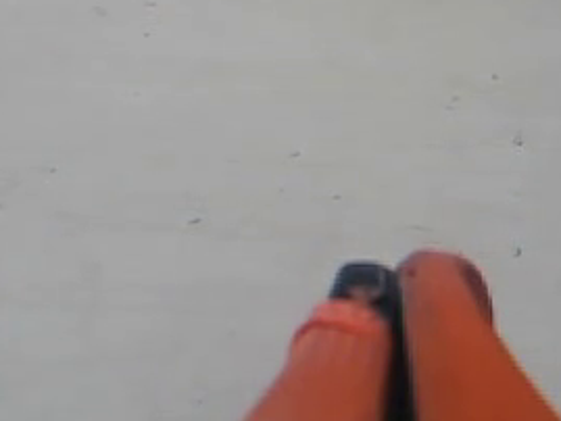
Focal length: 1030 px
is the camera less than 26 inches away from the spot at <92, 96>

yes

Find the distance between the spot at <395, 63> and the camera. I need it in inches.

17.9 inches

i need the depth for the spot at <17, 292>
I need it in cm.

37.1 centimetres

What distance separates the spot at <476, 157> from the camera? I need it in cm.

40.5 centimetres

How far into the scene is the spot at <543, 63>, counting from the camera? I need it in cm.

44.8 centimetres

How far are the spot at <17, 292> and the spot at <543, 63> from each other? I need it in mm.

237 millimetres

